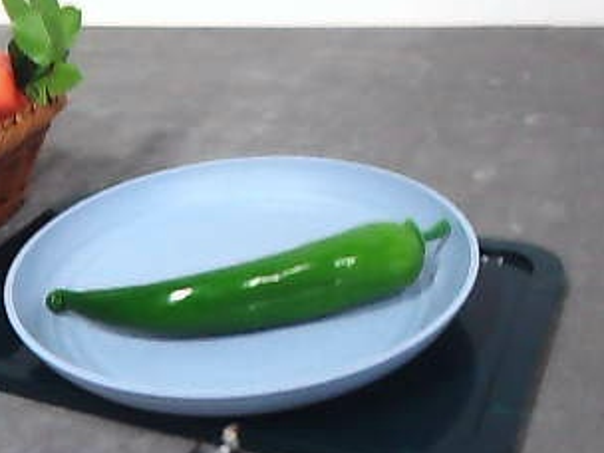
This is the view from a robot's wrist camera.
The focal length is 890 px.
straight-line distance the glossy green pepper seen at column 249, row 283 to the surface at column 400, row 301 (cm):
6.6
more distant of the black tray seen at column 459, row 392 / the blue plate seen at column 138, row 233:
blue plate
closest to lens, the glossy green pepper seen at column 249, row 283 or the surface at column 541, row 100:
glossy green pepper seen at column 249, row 283
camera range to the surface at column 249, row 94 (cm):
64.5
